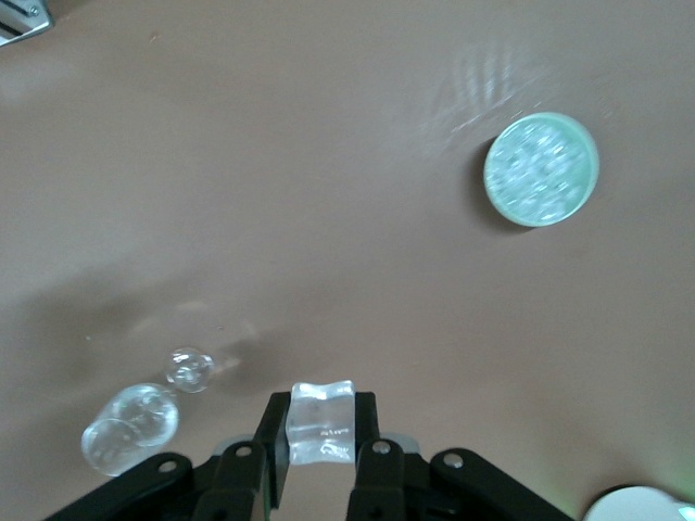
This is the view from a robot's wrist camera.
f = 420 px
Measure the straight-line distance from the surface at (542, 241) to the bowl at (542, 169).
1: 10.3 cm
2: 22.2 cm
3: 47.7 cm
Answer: 1
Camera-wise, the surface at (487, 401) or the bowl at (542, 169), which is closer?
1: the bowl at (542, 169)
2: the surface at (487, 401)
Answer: 1
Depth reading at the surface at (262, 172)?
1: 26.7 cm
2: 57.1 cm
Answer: 2
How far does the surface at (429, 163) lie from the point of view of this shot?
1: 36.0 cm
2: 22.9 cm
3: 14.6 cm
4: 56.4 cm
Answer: 4
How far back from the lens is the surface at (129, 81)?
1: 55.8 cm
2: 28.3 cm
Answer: 1
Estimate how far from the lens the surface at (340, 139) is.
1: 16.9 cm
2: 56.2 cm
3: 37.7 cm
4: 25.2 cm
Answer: 2
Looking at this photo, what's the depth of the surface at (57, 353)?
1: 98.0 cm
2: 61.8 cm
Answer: 2
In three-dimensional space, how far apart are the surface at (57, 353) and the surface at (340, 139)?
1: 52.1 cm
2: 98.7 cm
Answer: 1
